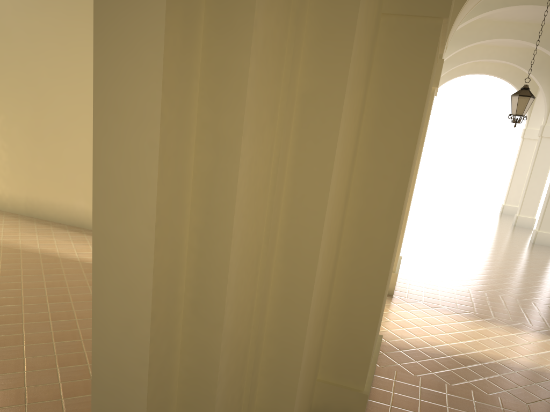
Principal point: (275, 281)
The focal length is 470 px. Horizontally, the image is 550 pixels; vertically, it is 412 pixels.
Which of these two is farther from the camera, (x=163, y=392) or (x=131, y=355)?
(x=163, y=392)

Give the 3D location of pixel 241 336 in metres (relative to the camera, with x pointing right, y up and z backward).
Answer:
(-0.22, -0.36, -3.03)

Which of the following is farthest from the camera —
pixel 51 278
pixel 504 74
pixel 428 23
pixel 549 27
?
pixel 504 74

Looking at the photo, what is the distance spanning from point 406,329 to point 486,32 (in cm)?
1236

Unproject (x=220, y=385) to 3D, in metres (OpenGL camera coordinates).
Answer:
(-0.33, -0.63, -2.84)

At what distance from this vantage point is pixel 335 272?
418 cm

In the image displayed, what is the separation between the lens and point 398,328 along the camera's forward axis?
715 centimetres

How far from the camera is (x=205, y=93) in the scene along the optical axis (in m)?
2.33

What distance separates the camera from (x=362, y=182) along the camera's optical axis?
3930 millimetres

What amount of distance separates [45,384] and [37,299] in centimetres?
227

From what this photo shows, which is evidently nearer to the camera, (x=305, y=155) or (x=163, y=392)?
(x=163, y=392)

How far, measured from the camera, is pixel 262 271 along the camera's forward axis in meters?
3.11

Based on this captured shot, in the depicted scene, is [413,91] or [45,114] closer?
[413,91]

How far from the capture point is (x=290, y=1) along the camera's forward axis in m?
2.59

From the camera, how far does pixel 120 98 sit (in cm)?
210

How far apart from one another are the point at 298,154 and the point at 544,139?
19.0 meters

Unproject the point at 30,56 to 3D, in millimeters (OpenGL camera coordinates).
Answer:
(-5012, 4602, -9637)

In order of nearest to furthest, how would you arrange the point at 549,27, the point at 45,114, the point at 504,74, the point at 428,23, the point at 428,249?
the point at 428,23, the point at 45,114, the point at 428,249, the point at 549,27, the point at 504,74

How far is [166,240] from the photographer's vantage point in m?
2.35

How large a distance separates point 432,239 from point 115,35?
1345 centimetres

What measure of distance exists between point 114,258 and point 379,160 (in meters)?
2.40

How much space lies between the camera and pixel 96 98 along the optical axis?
7.00 ft

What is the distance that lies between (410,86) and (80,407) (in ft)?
13.0
